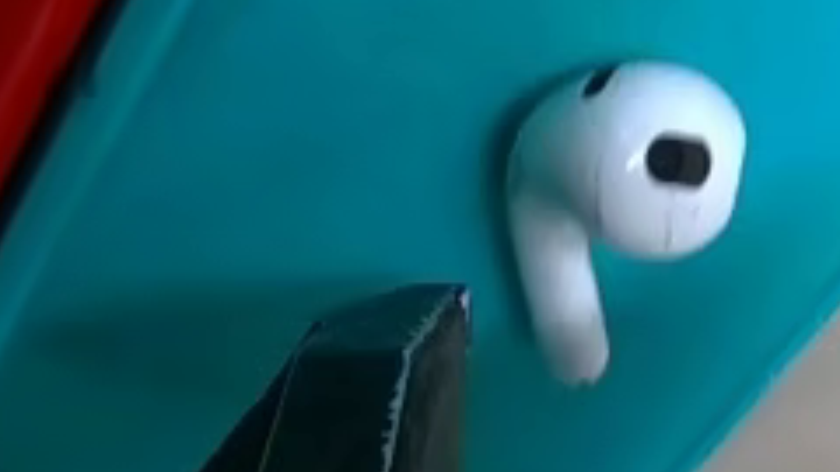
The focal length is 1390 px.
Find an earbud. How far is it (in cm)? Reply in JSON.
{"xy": [628, 162], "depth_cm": 10.0}
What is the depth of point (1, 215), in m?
0.087
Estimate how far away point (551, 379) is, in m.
0.120
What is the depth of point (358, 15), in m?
0.096
